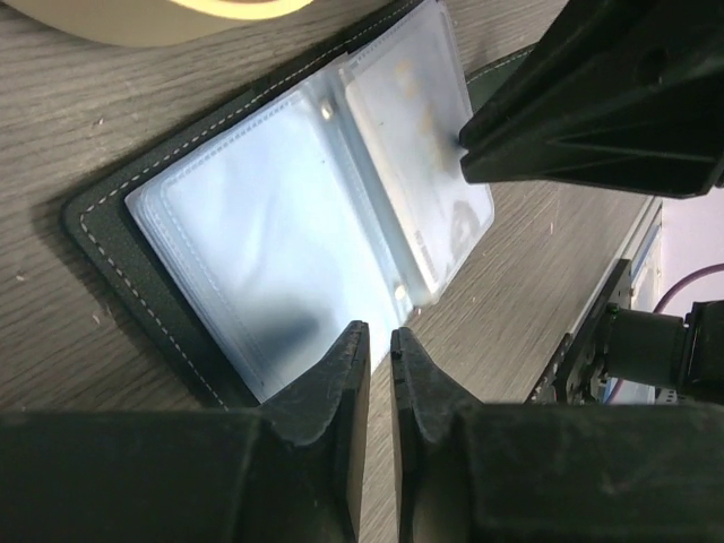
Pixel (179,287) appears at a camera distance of 11.4 cm.
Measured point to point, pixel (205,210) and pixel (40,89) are 3.8 cm apart.
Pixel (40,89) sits 9.6 cm from the camera.
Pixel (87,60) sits 10.2 cm from the camera.
